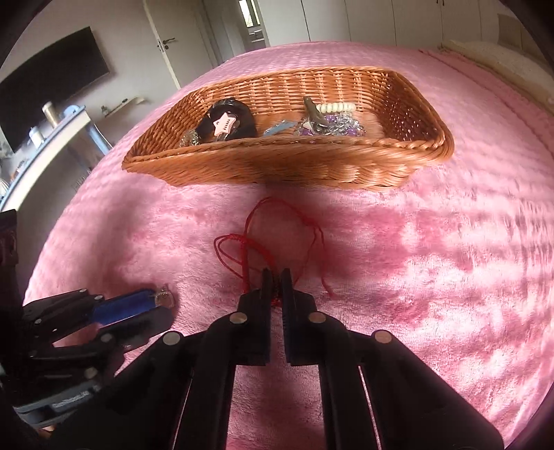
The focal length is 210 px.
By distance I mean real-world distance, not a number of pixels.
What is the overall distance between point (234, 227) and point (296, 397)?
126 mm

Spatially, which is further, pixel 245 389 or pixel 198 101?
pixel 198 101

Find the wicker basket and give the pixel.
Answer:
(284, 166)

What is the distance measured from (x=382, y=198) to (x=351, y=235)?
0.045m

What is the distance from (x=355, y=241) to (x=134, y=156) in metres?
0.216

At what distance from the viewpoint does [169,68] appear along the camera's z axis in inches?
58.50

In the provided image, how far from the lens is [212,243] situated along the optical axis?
0.518 ft

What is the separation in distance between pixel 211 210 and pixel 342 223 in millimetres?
108

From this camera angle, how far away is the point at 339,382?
1.85 inches

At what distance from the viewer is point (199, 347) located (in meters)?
0.064

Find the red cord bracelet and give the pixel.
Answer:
[249, 242]

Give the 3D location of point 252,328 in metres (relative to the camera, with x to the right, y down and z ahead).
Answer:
(-0.009, 0.040, 0.075)

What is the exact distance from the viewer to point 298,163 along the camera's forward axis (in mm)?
139

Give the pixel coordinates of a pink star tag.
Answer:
(225,125)

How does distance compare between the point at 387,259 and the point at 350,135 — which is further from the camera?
the point at 350,135

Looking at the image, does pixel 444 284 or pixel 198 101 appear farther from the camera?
pixel 198 101

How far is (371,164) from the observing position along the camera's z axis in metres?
0.115

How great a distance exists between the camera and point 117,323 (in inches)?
3.53

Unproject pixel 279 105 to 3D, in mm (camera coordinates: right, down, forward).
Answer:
(4, -159, 252)

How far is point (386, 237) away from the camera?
5.18 inches
